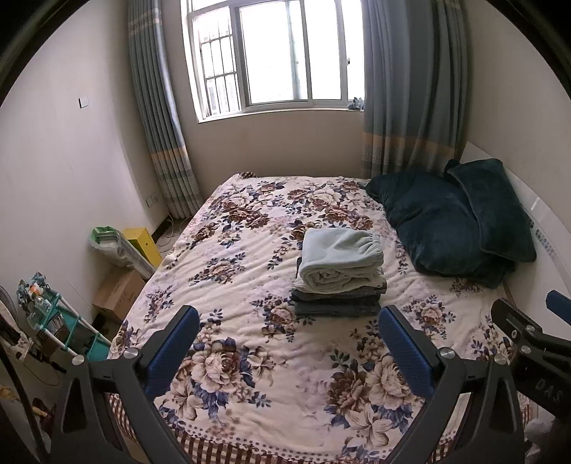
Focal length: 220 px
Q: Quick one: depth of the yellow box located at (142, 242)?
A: 1.5m
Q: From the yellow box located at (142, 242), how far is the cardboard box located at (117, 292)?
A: 0.5m
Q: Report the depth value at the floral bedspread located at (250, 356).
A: 0.6m
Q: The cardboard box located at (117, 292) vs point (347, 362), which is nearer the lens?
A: point (347, 362)
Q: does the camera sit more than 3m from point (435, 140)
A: no
